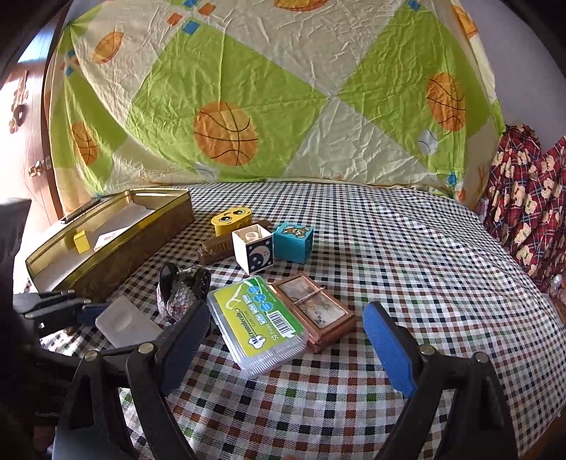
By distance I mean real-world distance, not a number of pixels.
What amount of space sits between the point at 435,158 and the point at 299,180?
354 mm

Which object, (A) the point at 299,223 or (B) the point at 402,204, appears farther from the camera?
(B) the point at 402,204

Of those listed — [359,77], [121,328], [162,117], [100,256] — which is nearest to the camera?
[121,328]

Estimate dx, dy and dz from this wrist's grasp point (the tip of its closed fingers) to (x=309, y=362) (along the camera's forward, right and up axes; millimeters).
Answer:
(9, 16, -48)

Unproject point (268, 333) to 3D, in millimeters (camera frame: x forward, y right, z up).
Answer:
(134, -11, -59)

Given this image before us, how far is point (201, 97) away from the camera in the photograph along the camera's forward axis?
0.38m

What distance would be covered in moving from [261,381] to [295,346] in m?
0.04

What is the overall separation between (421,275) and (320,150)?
344 millimetres

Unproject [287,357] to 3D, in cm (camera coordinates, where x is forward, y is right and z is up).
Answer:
(14.1, 0.1, -8.2)

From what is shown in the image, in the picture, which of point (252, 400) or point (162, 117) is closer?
point (252, 400)

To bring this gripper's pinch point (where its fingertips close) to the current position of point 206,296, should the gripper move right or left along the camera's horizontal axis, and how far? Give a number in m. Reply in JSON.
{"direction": "left", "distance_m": 0.067}

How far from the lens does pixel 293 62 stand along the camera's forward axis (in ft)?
1.12

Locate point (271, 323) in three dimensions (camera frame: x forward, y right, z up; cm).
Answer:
(14.1, -1.0, -5.4)

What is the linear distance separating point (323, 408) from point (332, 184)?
0.46 metres

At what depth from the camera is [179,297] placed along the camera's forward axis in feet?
0.50

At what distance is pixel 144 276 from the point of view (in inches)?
8.39

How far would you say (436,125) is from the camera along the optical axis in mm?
372

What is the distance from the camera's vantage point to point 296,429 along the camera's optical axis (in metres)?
0.10

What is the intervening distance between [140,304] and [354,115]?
500mm

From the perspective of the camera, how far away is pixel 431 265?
23.1cm

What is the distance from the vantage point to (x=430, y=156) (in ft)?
1.37

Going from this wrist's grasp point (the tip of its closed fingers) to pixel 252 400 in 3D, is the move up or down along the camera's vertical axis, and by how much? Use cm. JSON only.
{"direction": "down", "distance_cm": 6.5}

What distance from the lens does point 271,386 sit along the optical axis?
12.2 cm

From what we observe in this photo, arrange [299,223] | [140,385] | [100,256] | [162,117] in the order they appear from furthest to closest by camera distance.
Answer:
[162,117], [299,223], [100,256], [140,385]

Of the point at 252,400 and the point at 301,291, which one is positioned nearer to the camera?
the point at 252,400

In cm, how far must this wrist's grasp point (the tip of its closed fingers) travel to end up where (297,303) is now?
4.0

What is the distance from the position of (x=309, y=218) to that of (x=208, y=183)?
326 millimetres
